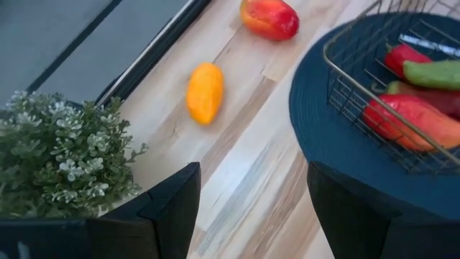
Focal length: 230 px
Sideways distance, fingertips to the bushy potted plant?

17.5 cm to the left.

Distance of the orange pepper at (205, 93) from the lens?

Roughly 37.2 cm.

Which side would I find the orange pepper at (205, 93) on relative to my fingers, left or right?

Left.

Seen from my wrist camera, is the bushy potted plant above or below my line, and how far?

6.5 cm down.

